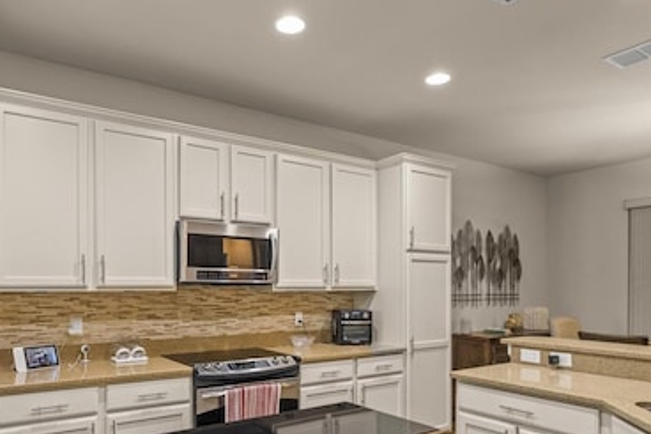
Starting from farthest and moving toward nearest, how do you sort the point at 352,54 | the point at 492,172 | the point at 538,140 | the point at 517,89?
the point at 492,172 → the point at 538,140 → the point at 517,89 → the point at 352,54

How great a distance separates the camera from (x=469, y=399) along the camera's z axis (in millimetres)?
2799

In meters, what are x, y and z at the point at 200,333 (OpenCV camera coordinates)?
(-0.95, 0.89, 3.71)

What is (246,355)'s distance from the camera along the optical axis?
11.2 feet

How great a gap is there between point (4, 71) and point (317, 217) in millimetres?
2348

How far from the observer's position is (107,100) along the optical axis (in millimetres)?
3497

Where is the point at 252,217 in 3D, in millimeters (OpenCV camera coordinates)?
(-551, 13, 3747)

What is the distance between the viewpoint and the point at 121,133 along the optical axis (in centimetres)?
318

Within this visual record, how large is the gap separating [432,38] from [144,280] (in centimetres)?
228

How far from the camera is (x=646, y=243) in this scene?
6.10 metres

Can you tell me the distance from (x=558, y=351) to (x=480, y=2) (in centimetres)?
195

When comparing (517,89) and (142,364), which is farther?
(517,89)

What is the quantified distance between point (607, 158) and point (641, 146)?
51cm

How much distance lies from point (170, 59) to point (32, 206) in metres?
1.26

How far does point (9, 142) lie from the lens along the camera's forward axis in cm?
276

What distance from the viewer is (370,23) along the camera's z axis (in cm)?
302

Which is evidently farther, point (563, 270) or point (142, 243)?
point (563, 270)

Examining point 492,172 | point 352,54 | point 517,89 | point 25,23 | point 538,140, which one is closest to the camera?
point 25,23

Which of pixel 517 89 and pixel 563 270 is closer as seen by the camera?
pixel 517 89

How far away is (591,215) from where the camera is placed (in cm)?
661

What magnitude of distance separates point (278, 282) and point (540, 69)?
2294 millimetres

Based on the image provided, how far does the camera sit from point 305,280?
400cm

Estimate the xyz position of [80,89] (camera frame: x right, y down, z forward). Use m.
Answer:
(-1.64, -0.83, 3.39)
